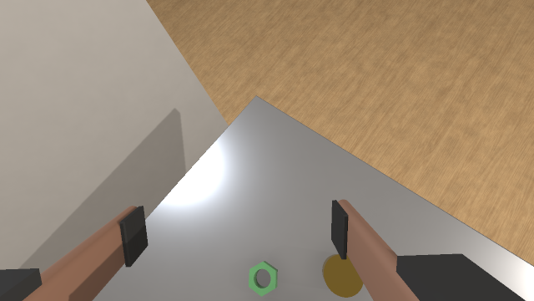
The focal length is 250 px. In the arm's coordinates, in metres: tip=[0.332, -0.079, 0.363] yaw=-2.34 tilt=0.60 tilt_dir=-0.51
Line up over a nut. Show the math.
Nut: at (254, 282)
Going straight down, the gripper lands at: (291, 244)
Offset right in the image ≈ -0.055 m
Offset up in the image ≈ -0.049 m
Image right, in the arm's axes = (cos(yaw), sin(yaw)) = (cos(-2.34), sin(-2.34)) = (-0.696, -0.718)
Image up, in the arm's axes = (-sin(yaw), cos(yaw)) = (0.718, -0.696)
Move = offset right * image right + offset up * image up = -0.055 * (-0.696, -0.718) + (-0.049) * (0.718, -0.696) = (0.003, 0.074) m
Target = tip + move = (0.332, -0.079) + (0.003, 0.074) = (0.335, -0.005) m
Distance to move = sqrt(0.003^2 + 0.074^2) = 0.074 m
Lined up before the move (within 0.02 m)? 0.074 >= 0.02, so no
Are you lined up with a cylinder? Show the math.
Cylinder: at (341, 276)
Going straight down, the gripper lands at: (291, 244)
Offset right in the image ≈ 0.064 m
Offset up in the image ≈ -0.041 m
Image right, in the arm's axes = (cos(yaw), sin(yaw)) = (cos(-2.34), sin(-2.34)) = (-0.696, -0.718)
Image up, in the arm's axes = (-sin(yaw), cos(yaw)) = (0.718, -0.696)
Move = offset right * image right + offset up * image up = 0.064 * (-0.696, -0.718) + (-0.041) * (0.718, -0.696) = (-0.074, -0.017) m
Target = tip + move = (0.332, -0.079) + (-0.074, -0.017) = (0.258, -0.096) m
Distance to move = sqrt((-0.074)^2 + (-0.017)^2) = 0.076 m
Lined up (within 0.02 m)? 0.076 >= 0.02, so no
